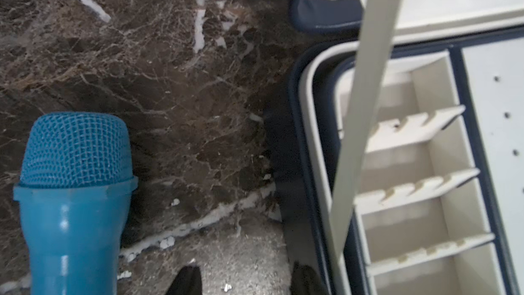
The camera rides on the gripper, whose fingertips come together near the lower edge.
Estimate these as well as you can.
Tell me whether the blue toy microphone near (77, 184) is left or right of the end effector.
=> Left
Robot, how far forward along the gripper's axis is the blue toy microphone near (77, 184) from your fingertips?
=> 0.030 m
